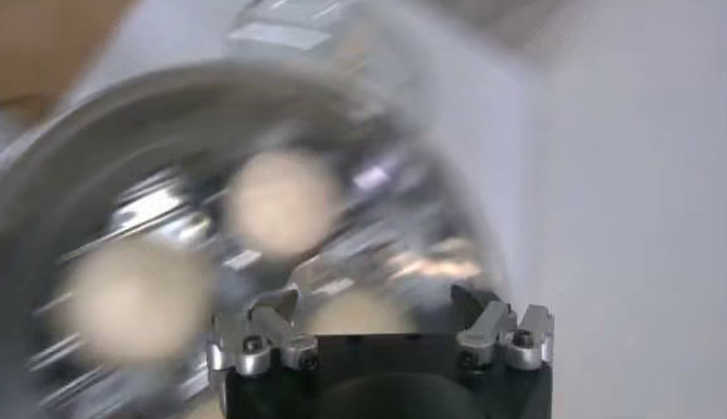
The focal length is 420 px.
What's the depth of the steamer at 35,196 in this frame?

22.2cm

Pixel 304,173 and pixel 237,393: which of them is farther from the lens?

pixel 304,173

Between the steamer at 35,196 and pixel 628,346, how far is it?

52.2cm

